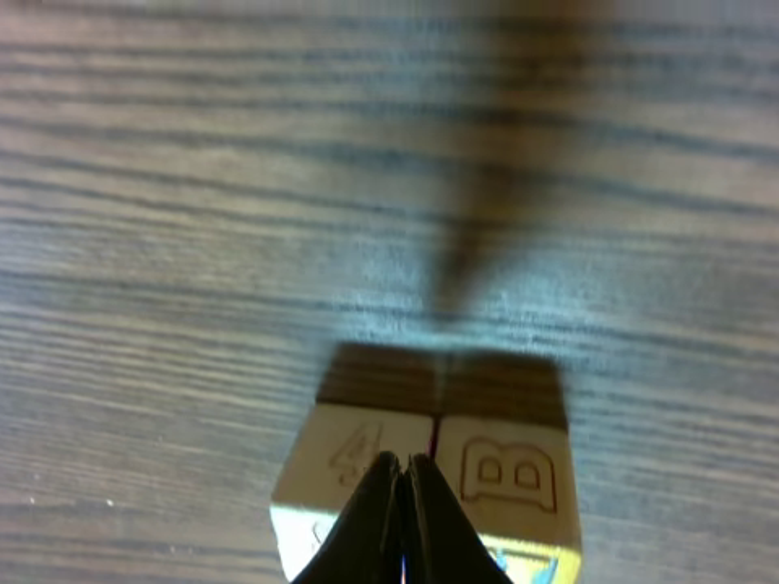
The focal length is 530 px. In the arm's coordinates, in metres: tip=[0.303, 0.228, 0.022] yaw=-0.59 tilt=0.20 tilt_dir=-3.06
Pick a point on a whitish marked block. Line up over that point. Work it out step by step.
Whitish marked block: pixel (346, 432)
Spot straight below the gripper: (421, 377)
Gap right in the image ~ -0.015 m
Gap up in the image ~ -0.011 m
Image right, in the arm's axes = (cos(yaw), sin(yaw)) = (cos(-0.59), sin(-0.59)) = (0.831, -0.556)
Image up, in the arm's axes = (-sin(yaw), cos(yaw)) = (0.556, 0.831)
Move = gap right * image right + gap up * image up = -0.015 * (0.831, -0.556) + (-0.011) * (0.556, 0.831) = (-0.019, -0.001) m
New position = tip + move = (0.303, 0.228) + (-0.019, -0.001) = (0.284, 0.227) m
Distance to move = sqrt((-0.019)**2 + (-0.001)**2) = 0.019 m
Lined up to begin with (within 0.02 m)? 0.019 < 0.02, so yes
